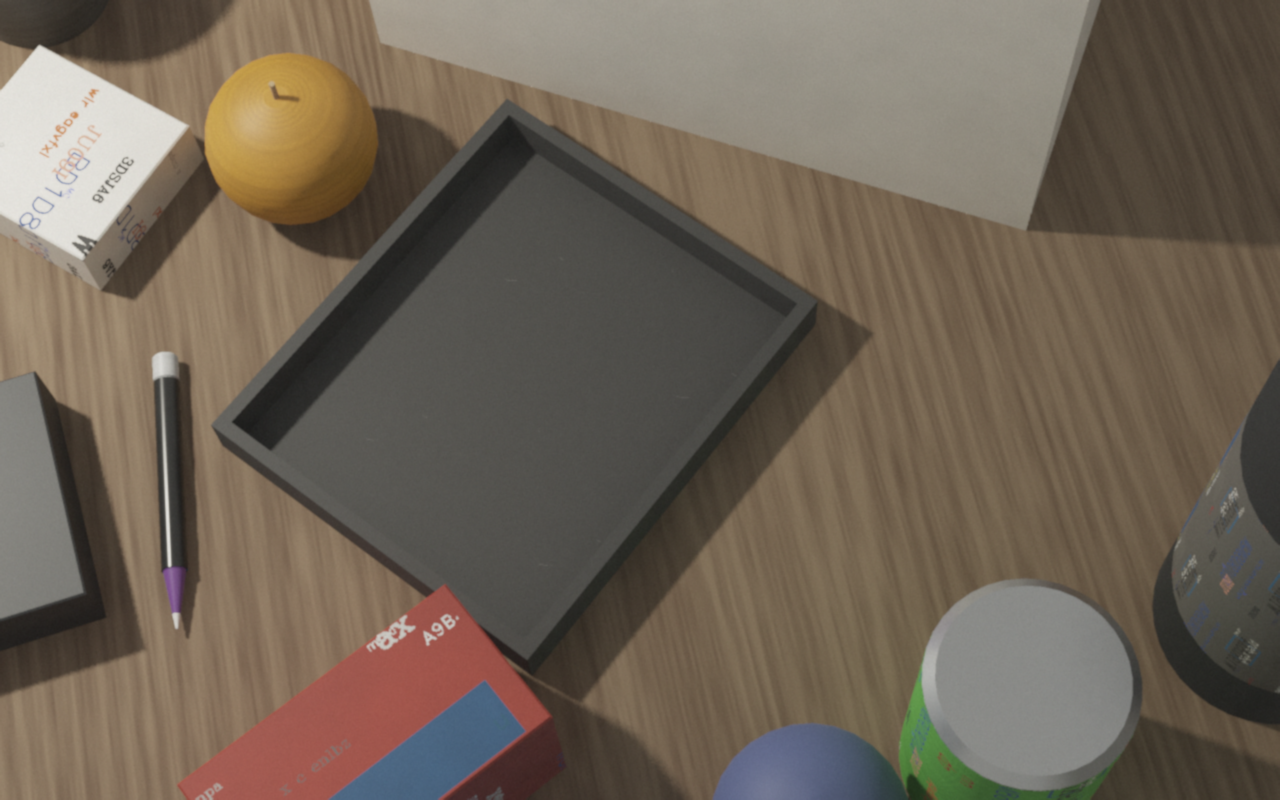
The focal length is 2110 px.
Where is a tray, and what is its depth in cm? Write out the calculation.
Pixel: (518, 380)
Endpoints: (368, 554), (657, 196)
Size in pixels = sqrt((657 - 368)^2 + (554 - 196)^2) = 460 px
True size: about 19.4 cm
Distance from the camera = focal length * true size / size in pixels = 2110 * 19.4 / 460 = 89.0 cm
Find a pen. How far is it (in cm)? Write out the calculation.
Pixel: (170, 478)
Endpoints: (165, 352), (176, 628)
Size in pixels = sqrt((176 - 165)^2 + (628 - 352)^2) = 276 px
True size: about 11.9 cm
Distance from the camera = focal length * true size / size in pixels = 2110 * 11.9 / 276 = 91.0 cm
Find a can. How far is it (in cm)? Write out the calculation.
Pixel: (1020, 697)
Endpoints: (914, 689), (1141, 689)
Size in pixels = 1141 - 914 = 227 px
True size: about 7.5 cm
Distance from the camera = focal length * true size / size in pixels = 2110 * 7.5 / 227 = 69.7 cm
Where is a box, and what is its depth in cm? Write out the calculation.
Pixel: (85, 166)
Endpoints: (31, 249), (122, 90)
Size in pixels = sqrt((122 - 31)^2 + (249 - 90)^2) = 183 px
True size: about 7.9 cm
Distance from the camera = focal length * true size / size in pixels = 2110 * 7.9 / 183 = 91.1 cm
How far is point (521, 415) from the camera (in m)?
0.871
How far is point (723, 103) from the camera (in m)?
0.894
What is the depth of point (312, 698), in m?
0.752
